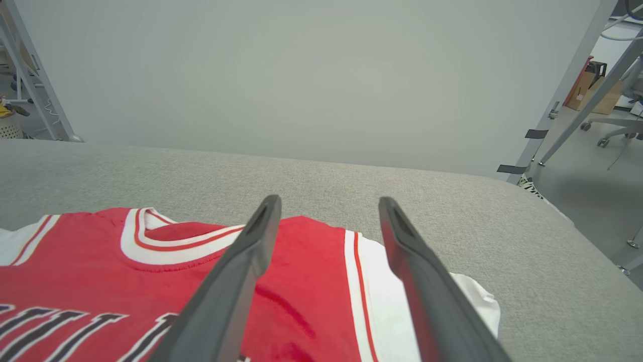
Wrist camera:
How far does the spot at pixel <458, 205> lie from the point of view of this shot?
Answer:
I'd estimate 12.3 in.
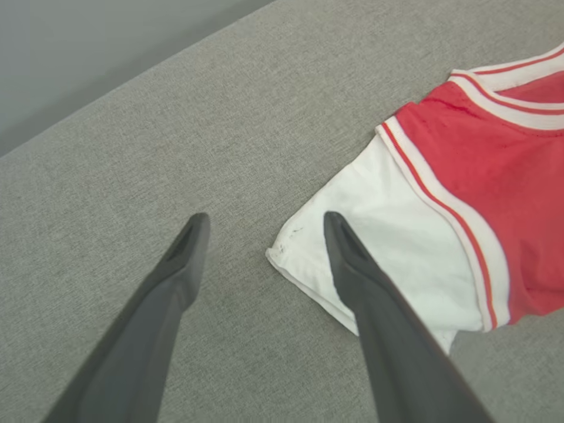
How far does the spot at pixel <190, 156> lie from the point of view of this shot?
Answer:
I'd estimate 7.8 in.
